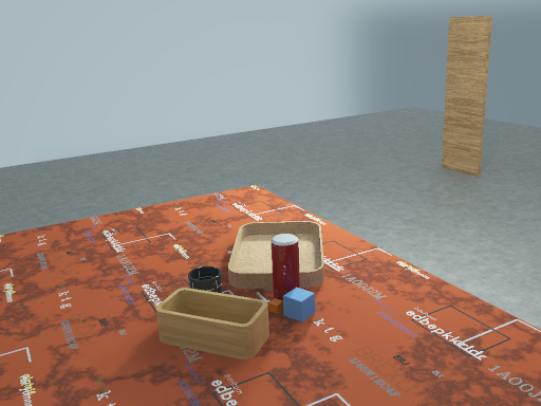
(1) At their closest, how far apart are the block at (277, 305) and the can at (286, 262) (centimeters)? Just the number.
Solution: 0.9
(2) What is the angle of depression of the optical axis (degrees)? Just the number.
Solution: 18
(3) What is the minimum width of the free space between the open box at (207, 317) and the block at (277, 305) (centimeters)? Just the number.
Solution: 6.0
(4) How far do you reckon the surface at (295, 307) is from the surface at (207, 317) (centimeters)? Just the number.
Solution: 16.5
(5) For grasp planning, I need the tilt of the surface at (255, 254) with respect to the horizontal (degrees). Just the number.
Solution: 0
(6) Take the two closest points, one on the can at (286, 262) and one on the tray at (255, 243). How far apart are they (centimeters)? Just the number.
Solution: 2.5
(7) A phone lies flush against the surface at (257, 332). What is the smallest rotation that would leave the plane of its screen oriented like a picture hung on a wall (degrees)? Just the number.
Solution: 0
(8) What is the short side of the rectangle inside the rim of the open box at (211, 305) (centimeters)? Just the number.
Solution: 7.7
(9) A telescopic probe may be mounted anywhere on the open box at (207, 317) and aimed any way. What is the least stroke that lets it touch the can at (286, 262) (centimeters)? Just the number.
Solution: 9.1
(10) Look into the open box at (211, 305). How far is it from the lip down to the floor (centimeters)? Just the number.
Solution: 5.4
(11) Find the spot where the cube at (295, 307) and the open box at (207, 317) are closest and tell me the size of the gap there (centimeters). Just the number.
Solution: 6.1
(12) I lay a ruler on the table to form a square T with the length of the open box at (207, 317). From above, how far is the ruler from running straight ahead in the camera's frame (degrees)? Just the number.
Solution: 23
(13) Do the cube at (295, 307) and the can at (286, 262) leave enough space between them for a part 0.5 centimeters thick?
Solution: Yes
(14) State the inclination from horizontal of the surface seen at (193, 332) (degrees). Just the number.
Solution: 90
